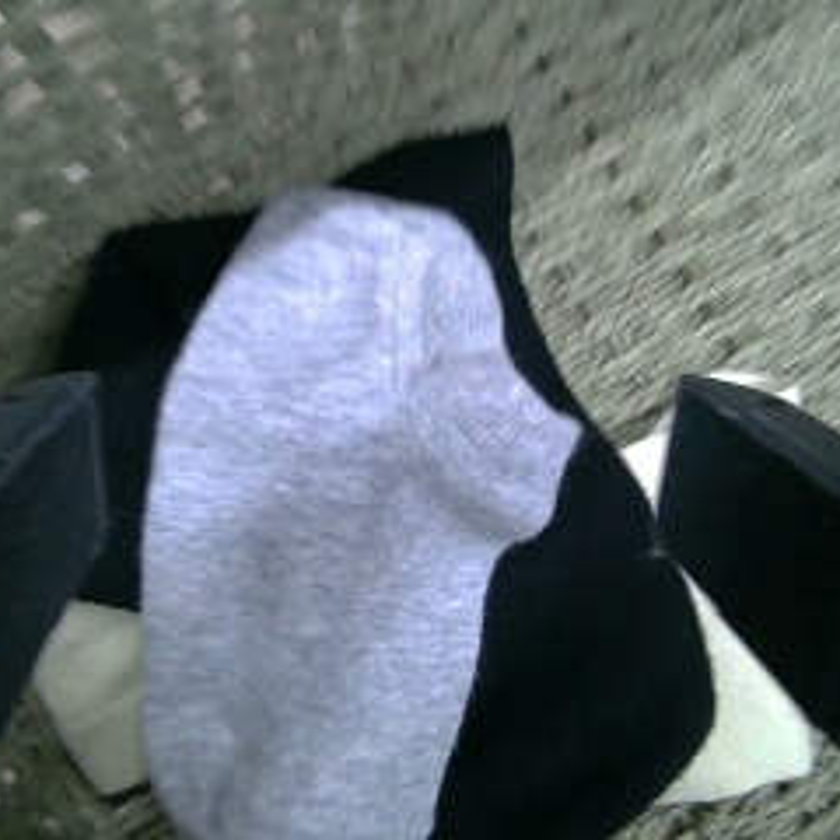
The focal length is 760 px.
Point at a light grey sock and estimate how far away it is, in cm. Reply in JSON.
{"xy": [362, 456], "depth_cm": 13.8}
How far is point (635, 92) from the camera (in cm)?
19.1
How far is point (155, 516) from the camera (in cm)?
14.2
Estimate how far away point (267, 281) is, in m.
0.148
